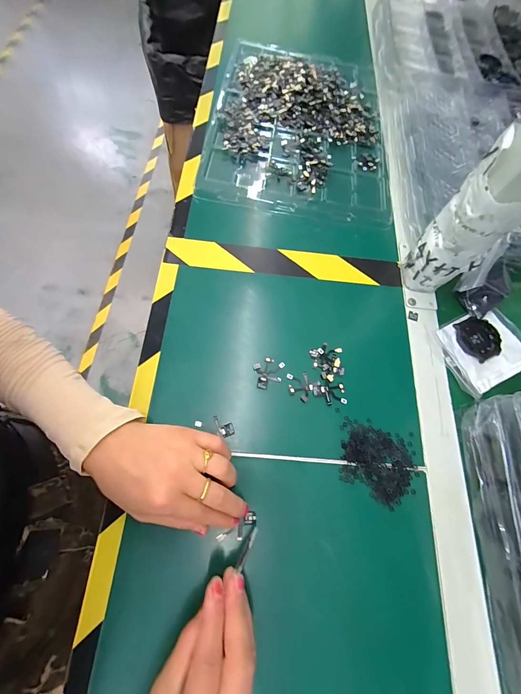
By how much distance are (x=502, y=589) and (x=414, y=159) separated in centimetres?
50.2

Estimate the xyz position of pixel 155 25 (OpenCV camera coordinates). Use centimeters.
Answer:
(-29.6, -90.4, 84.4)

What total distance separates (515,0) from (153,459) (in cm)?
114.7

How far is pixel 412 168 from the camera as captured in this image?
0.425 m

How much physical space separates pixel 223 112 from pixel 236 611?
0.615 metres

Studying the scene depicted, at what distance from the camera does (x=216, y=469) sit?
0.244 meters

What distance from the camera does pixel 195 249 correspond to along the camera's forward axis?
1.228ft

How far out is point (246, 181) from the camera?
16.58 inches

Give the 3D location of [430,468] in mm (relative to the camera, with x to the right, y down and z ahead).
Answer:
(171, 123, 303)

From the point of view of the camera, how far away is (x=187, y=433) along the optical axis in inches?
10.26

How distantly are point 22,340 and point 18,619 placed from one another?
27.5 centimetres

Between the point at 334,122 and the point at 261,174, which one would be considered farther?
the point at 334,122

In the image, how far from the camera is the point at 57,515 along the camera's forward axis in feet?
1.077

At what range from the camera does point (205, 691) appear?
0.585ft

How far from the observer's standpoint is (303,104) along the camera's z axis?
0.494 metres

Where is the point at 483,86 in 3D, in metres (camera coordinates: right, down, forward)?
(0.379, -0.443, 0.510)

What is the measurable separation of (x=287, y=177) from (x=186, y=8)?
1.237 meters

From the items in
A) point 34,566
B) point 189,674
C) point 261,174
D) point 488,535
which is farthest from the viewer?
point 261,174

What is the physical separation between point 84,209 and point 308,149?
4.270 feet

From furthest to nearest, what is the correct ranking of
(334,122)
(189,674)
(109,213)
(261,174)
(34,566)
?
(109,213), (334,122), (261,174), (34,566), (189,674)

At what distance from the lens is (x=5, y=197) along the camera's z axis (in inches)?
55.28

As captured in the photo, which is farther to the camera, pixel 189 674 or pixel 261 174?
pixel 261 174

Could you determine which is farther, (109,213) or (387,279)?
(109,213)
